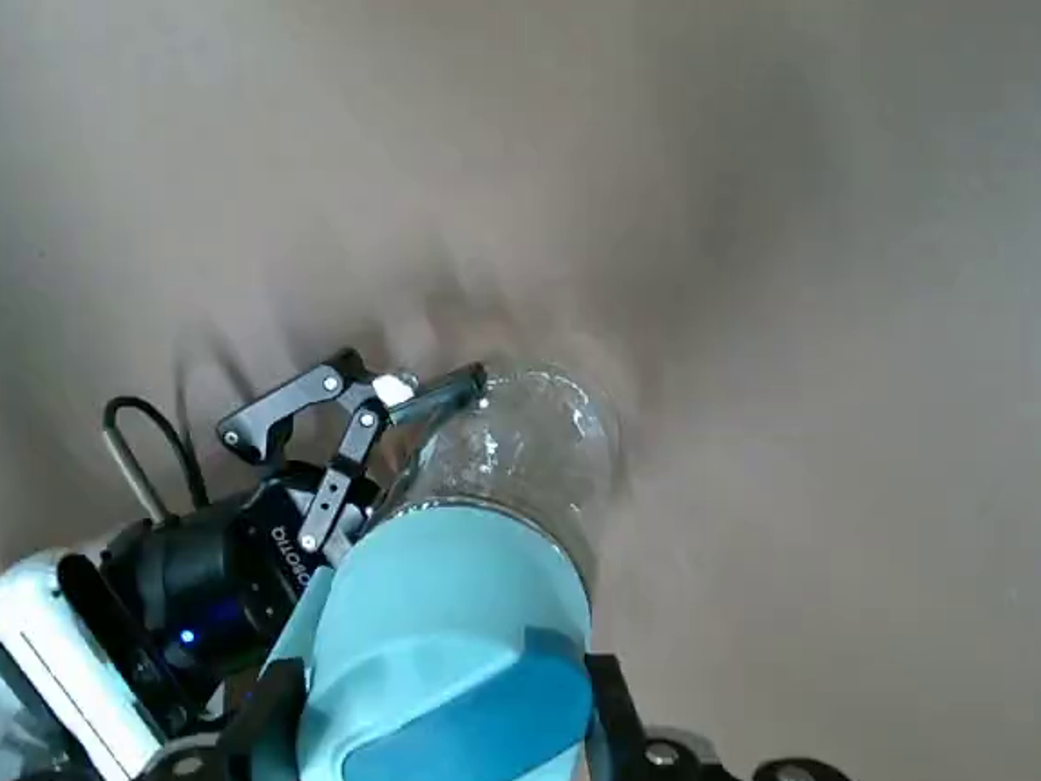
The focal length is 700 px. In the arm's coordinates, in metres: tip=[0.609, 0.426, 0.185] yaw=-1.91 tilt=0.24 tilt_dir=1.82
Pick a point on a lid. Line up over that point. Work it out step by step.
Lid: at (449, 604)
Spot straight below the gripper: (447, 680)
Offset right in the picture ≈ 0.004 m
Offset up in the picture ≈ 0.024 m
Picture right, in the arm's axes = (cos(yaw), sin(yaw)) = (cos(-1.91), sin(-1.91)) = (-0.333, -0.943)
Picture up, in the arm's axes = (-sin(yaw), cos(yaw)) = (0.943, -0.333)
Move = offset right × picture right + offset up × picture up = 0.004 × (-0.333, -0.943) + 0.024 × (0.943, -0.333) = (0.021, -0.012) m
Target = tip + move = (0.609, 0.426) + (0.021, -0.012) = (0.630, 0.414) m
Distance to move = √(0.021² + (-0.012)²) = 0.024 m
Lined up already (within 0.02 m)? 0.024 ≥ 0.02, so no
